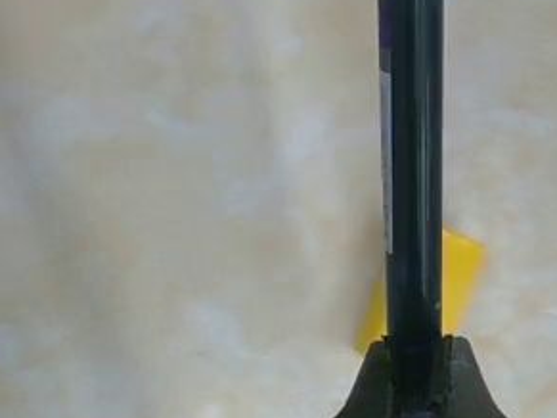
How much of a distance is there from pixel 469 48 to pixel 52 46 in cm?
14.0

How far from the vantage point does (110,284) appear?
0.915ft

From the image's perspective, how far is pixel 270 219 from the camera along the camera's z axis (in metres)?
0.29

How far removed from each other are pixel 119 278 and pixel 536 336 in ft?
0.49

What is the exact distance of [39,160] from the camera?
27.6cm

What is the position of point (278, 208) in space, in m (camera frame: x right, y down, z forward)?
(0.001, 0.000, 0.287)

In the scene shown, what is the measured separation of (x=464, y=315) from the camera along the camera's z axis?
29.6 centimetres

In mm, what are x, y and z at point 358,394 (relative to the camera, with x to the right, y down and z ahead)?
(11, 26, 115)

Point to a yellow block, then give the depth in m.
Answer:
[466, 273], 0.272 m

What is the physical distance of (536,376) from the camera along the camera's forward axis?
0.30m

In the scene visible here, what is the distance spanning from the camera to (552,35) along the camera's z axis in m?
0.30

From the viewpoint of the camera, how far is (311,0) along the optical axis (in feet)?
0.95

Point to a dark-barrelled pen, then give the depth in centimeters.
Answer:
(412, 137), 11.8 centimeters

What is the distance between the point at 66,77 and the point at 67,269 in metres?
0.06

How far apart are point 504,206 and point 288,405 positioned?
0.348 feet

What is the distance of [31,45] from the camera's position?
0.907 ft
